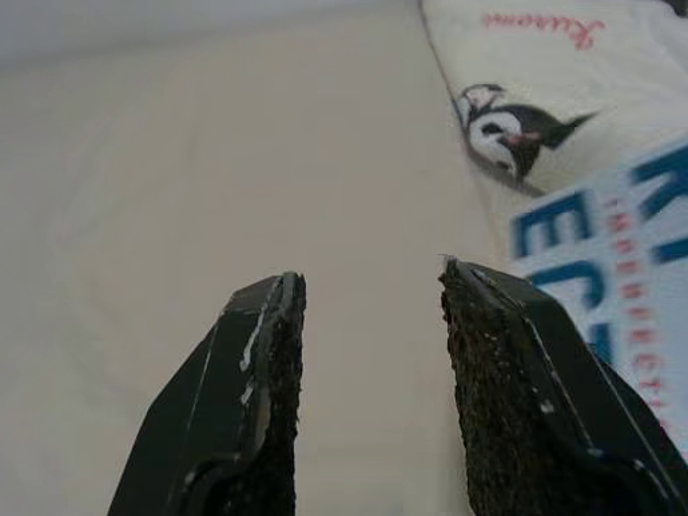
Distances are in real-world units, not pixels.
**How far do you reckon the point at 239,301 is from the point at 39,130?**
32.5 inches

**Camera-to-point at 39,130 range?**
30.0 inches

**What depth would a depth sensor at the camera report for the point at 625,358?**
8.9 inches

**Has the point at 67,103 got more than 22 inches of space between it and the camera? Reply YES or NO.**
YES

